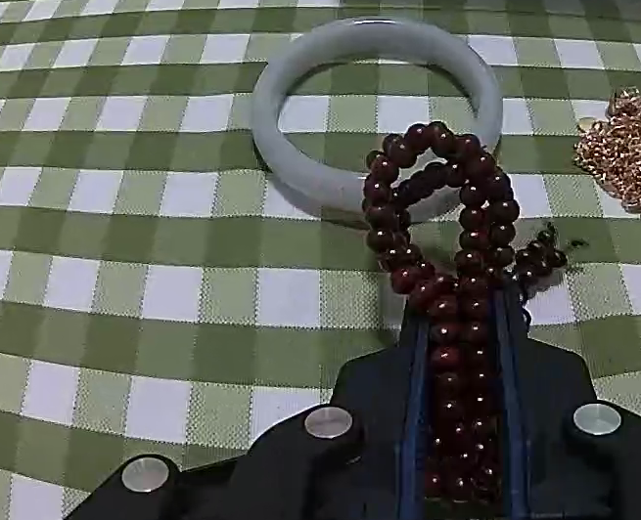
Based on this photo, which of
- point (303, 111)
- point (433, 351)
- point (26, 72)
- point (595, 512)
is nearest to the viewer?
point (595, 512)

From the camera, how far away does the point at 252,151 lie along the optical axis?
16.2 cm

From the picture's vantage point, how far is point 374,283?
0.455ft

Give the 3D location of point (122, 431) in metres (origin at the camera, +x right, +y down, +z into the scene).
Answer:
(-0.045, 0.039, 0.126)

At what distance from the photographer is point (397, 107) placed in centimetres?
16.5

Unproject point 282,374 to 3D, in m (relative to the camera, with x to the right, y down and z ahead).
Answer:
(-0.009, 0.025, 0.130)

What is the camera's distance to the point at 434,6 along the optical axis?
0.187 meters

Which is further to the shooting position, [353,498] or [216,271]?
[216,271]

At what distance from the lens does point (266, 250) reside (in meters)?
0.146

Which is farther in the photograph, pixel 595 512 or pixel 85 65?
pixel 85 65

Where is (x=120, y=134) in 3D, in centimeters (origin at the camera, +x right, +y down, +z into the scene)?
(-6.1, -3.4, 17.0)

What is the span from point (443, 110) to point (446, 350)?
82 millimetres

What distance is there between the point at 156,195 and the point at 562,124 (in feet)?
0.377

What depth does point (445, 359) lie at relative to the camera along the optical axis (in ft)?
0.348

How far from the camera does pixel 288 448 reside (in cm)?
7.9

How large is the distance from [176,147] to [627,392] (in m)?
0.132

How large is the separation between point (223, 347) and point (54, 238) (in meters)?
0.059

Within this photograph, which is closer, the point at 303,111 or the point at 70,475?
the point at 70,475

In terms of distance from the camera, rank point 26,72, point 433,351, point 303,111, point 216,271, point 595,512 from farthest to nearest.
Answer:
point 26,72
point 303,111
point 216,271
point 433,351
point 595,512

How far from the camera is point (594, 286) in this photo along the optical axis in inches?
5.17

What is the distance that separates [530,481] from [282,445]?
0.033 metres

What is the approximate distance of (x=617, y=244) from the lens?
136mm
